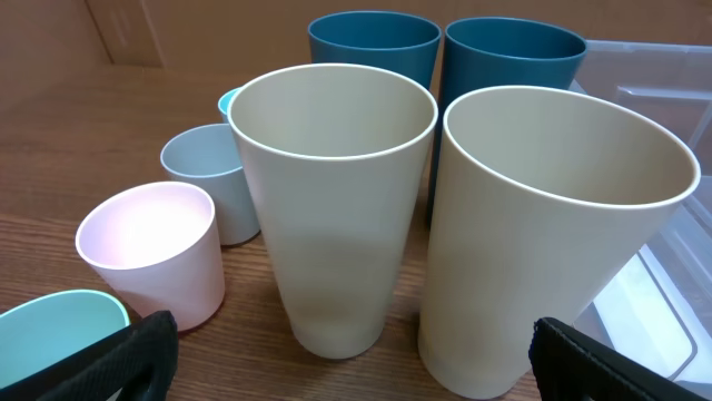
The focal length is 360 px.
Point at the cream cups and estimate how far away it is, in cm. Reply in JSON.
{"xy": [333, 201], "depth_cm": 13.4}
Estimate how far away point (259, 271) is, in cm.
29.3
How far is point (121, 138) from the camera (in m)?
0.44
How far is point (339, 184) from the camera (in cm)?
12.8
